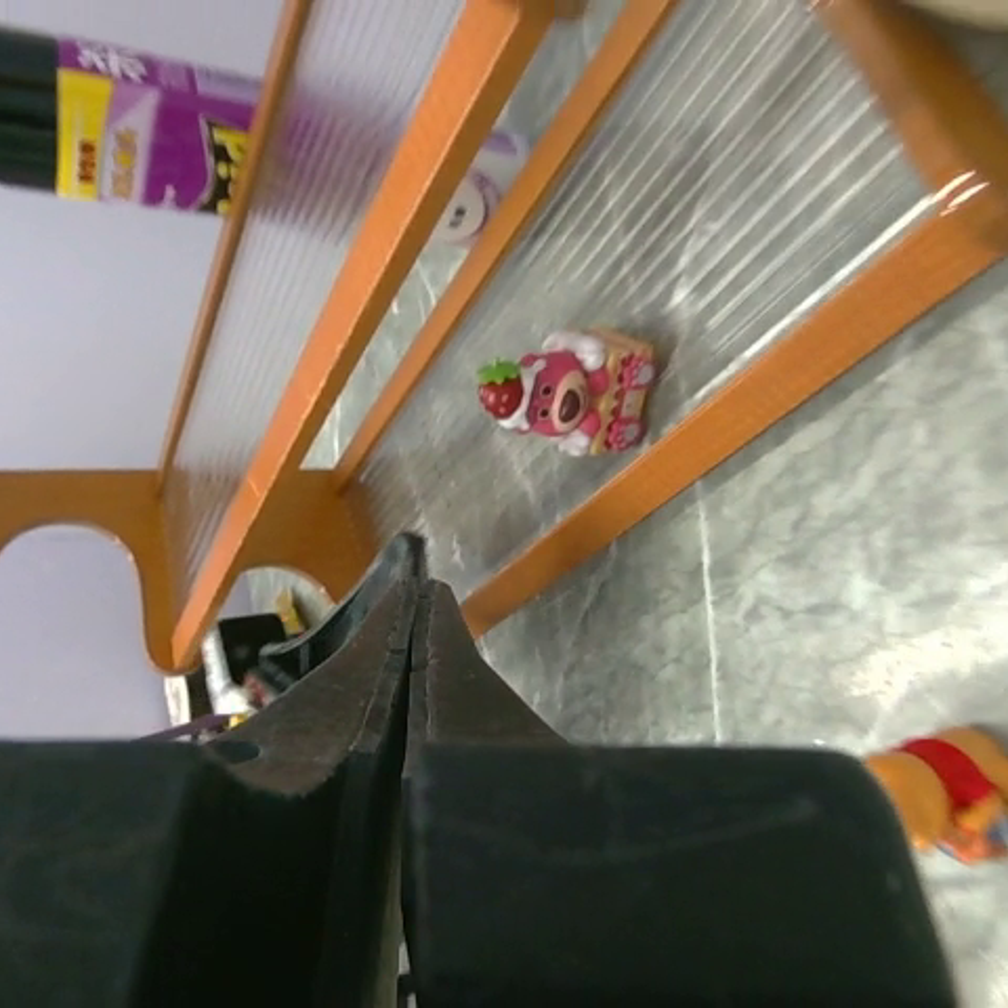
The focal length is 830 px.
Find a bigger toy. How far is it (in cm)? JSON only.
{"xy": [952, 782], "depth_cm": 22.2}
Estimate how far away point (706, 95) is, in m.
0.33
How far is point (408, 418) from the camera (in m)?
0.57
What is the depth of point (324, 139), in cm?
27.7
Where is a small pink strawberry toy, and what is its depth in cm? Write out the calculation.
Location: (574, 393)
Edge pixels: (569, 332), (569, 452)
Size in pixels = 452 − 332 = 120 px
True size ≈ 5.1 cm
Depth = focal length × true size ÷ size in pixels = 830 × 5.1 ÷ 120 = 35.3 cm
